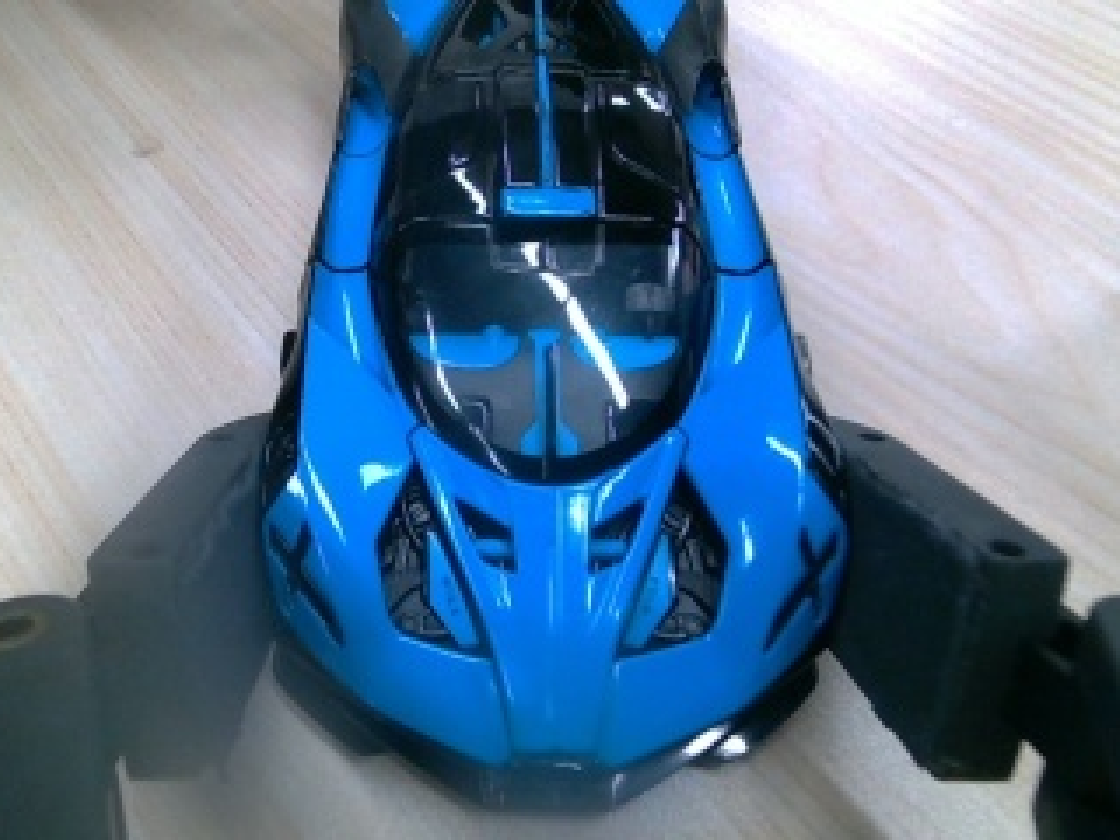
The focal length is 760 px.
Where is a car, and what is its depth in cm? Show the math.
Location: (558, 533)
Opposite edges: (278, 404), (820, 404)
Size in the image = 820 - 278 = 542 px
Actual size ≈ 5.7 cm
Distance from the camera = focal length * actual size / size in the image = 760 * 5.7 / 542 = 8.0 cm
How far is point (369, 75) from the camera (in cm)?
11.6
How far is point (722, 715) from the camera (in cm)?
8.1
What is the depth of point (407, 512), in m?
0.087
